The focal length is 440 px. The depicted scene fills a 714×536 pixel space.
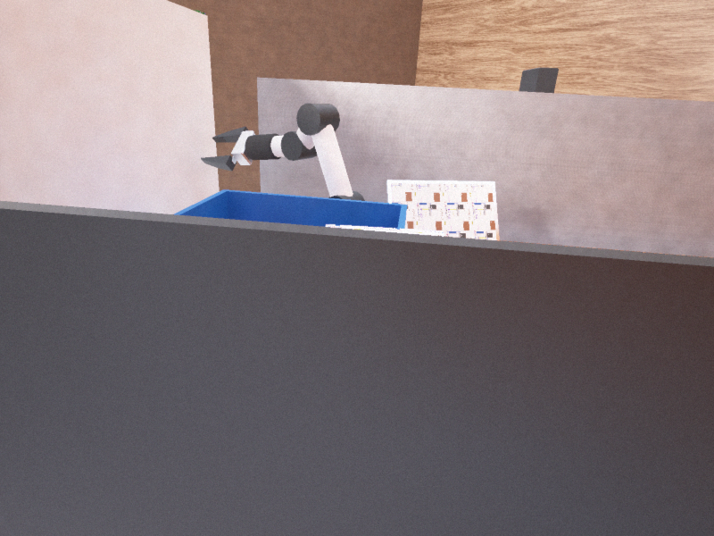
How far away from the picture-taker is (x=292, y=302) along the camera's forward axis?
34.1cm

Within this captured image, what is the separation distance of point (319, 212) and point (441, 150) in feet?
1.732

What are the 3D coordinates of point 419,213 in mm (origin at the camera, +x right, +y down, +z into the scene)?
(161, -143, 1144)

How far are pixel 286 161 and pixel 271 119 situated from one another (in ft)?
0.418

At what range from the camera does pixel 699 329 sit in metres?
0.314

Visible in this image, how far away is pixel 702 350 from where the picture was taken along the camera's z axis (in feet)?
1.047

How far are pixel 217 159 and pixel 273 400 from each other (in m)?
0.893

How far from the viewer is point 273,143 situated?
1.055 meters

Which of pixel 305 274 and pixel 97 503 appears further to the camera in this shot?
pixel 97 503

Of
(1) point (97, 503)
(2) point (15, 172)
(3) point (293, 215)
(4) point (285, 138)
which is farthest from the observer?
(4) point (285, 138)

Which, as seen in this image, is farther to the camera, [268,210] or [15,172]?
[268,210]

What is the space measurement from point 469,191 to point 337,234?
0.931m

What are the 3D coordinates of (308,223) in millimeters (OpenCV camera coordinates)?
(-105, -95, 949)

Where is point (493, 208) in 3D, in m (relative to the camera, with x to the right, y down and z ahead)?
(0.369, -0.160, 1.187)

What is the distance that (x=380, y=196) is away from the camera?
1.354 m

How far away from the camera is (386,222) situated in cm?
92.6

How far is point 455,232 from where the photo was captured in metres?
1.157

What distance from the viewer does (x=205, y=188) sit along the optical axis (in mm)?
1239

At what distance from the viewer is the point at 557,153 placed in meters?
1.254

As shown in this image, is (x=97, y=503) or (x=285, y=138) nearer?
(x=97, y=503)

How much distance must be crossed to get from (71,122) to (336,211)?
488 millimetres

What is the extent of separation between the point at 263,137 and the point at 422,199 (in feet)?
1.408

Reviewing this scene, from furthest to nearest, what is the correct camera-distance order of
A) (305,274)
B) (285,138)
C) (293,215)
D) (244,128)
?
(244,128), (285,138), (293,215), (305,274)
